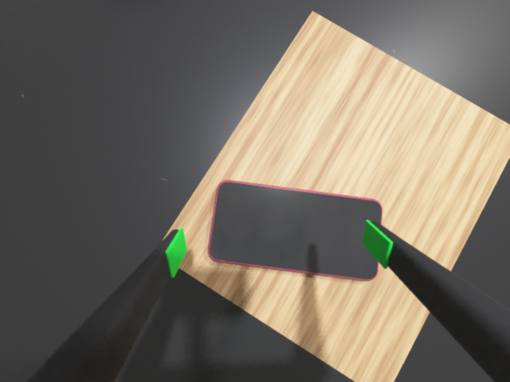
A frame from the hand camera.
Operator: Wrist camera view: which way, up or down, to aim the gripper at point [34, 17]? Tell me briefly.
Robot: Go up.
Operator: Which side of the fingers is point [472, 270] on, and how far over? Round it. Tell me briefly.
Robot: 19 centimeters right or so.
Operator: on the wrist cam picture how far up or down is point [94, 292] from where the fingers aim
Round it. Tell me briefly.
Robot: Offset is 9 centimeters down.
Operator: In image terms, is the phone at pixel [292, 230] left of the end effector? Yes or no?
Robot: No.
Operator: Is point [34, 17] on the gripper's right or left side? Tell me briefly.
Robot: Left, that's it.
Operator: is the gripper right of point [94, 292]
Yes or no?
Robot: Yes.
